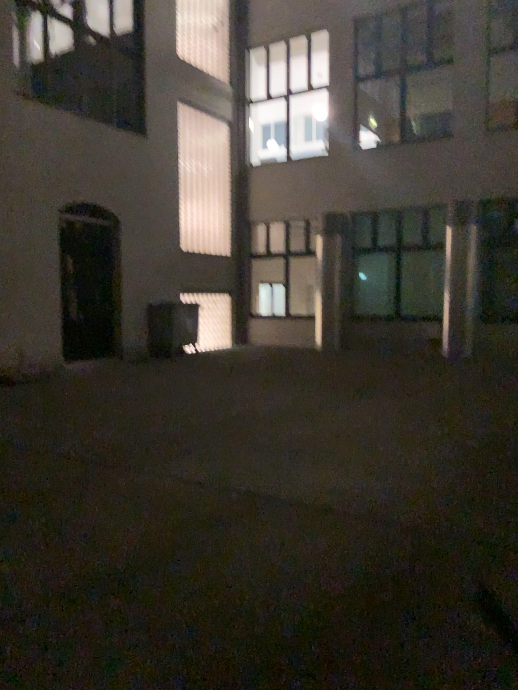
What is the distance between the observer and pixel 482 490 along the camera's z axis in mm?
3764

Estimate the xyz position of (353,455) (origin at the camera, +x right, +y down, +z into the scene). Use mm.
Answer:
(711, 880, 4277)

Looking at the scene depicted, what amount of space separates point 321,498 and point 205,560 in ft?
3.28

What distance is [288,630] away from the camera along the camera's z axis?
95.6 inches

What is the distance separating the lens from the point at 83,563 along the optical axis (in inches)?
117

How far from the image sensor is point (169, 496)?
3.82 meters

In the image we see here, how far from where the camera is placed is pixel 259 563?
2.96 metres

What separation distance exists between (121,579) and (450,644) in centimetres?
155

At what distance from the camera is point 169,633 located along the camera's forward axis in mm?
2402

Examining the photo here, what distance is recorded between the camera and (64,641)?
2.35 meters

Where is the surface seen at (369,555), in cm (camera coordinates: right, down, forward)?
(59, 115, 303)

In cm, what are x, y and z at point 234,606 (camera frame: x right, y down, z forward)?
(-10, 121, 257)

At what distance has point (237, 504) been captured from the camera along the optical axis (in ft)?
12.1

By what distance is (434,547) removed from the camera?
3076mm
